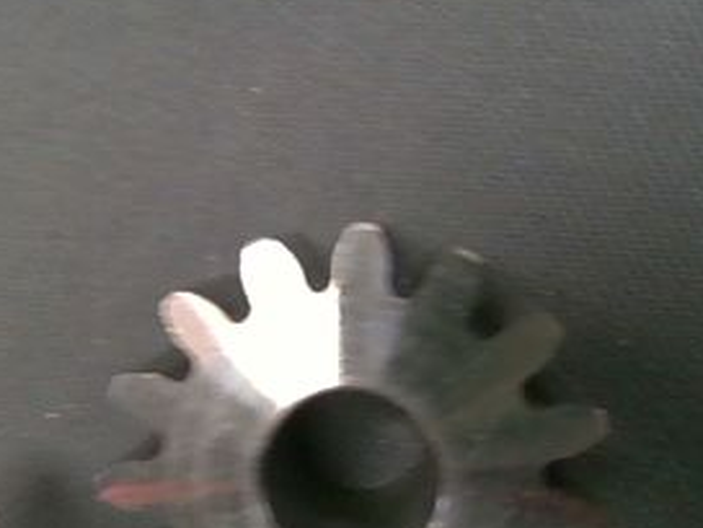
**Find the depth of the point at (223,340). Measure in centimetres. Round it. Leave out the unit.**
9

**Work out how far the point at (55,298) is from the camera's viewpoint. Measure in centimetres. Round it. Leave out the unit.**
11

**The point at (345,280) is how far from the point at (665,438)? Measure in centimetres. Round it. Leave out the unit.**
4

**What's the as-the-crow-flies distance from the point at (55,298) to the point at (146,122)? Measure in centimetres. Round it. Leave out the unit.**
2

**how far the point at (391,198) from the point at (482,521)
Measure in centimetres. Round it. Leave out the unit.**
3

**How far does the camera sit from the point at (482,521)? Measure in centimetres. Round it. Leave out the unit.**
9

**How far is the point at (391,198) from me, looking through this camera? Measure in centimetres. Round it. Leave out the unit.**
10

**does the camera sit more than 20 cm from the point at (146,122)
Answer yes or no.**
No

